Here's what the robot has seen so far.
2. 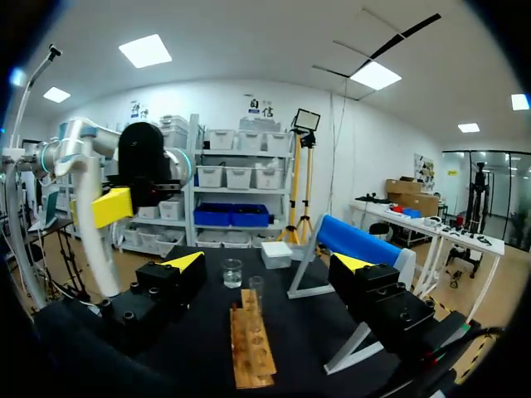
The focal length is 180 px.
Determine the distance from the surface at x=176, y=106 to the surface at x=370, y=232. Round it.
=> ~3.2 meters
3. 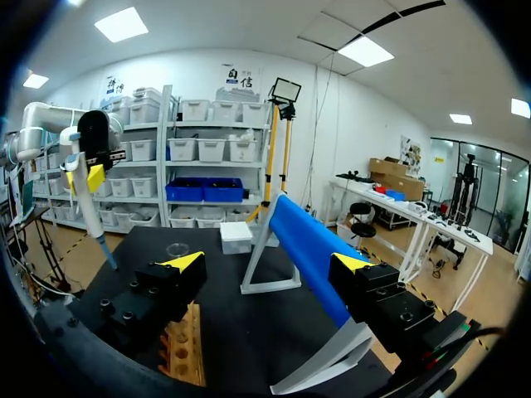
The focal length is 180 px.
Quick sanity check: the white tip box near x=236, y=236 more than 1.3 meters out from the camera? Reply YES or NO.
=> NO
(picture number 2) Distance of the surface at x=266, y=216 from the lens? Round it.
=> ~1.9 meters
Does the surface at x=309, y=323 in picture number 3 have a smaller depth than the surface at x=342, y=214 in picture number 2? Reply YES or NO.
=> YES
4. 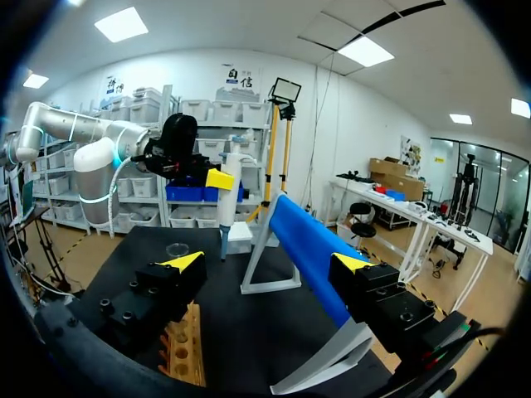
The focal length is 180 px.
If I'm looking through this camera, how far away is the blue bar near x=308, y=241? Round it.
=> ~0.2 meters
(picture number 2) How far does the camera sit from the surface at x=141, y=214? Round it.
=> ~1.8 meters
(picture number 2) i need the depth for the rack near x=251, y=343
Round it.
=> ~0.2 meters
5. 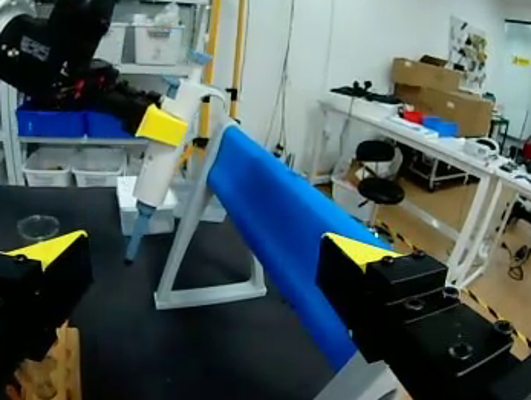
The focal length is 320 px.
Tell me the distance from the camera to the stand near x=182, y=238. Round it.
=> ~0.4 meters
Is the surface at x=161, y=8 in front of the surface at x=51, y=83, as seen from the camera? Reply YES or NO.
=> NO
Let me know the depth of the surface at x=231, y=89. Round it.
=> ~1.9 meters
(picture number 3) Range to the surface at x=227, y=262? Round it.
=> ~0.5 meters
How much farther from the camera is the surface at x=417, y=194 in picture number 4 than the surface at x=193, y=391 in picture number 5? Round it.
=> 2.1 meters
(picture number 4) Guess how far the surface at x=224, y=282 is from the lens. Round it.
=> ~0.4 meters
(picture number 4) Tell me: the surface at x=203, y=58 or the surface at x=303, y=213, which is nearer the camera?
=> The surface at x=303, y=213
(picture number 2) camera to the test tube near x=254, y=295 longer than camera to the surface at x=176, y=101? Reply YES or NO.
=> NO
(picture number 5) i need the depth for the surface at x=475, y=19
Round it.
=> ~3.4 meters
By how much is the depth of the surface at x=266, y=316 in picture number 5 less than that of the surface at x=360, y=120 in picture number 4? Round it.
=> 2.2 meters
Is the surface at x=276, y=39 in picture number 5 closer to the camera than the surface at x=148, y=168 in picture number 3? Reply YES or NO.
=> NO
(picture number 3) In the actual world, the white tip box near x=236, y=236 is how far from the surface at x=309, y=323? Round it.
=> ~0.4 meters
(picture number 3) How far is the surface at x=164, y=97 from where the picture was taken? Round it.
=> ~1.4 meters
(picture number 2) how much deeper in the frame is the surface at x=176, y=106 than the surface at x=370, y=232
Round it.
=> ~0.3 meters
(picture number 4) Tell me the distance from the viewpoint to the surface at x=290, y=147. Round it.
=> ~2.5 meters
